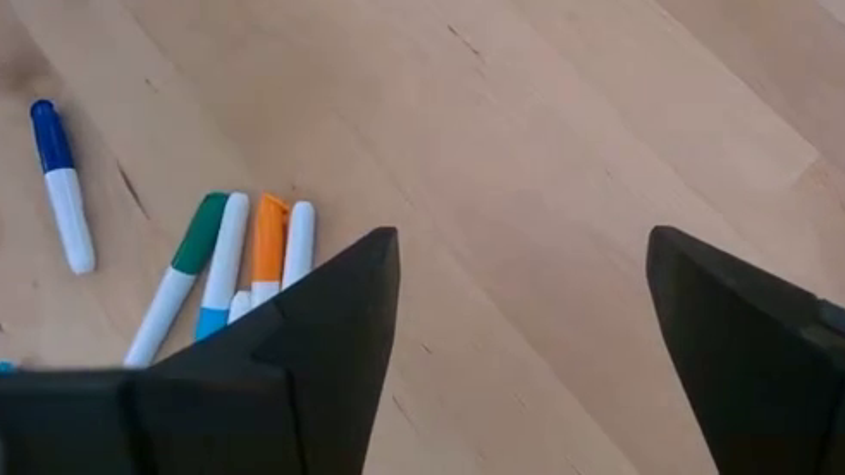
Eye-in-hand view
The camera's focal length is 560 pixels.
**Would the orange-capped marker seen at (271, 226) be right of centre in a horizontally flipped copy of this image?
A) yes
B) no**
A

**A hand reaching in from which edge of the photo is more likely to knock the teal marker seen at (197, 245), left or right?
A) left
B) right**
A

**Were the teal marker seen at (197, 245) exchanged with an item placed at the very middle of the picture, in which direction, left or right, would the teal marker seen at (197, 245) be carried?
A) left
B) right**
B

